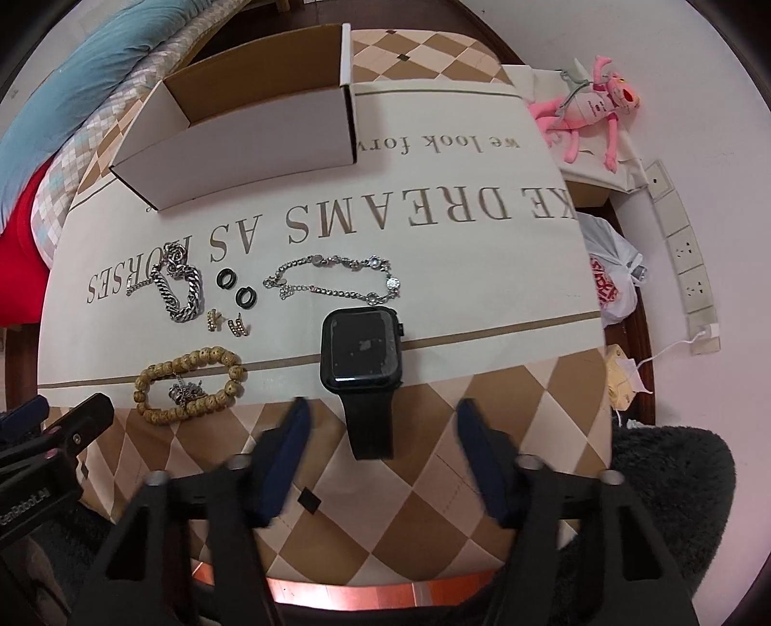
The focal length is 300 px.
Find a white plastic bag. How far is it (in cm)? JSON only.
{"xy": [611, 274], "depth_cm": 44.1}
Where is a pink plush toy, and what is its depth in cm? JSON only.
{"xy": [582, 110], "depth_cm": 44.5}
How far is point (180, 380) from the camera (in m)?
0.163
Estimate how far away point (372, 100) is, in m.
0.206
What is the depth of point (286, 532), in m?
0.146
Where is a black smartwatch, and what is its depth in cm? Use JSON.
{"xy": [361, 351], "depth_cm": 12.0}
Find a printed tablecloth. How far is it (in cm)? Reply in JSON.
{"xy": [433, 308], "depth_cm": 17.1}
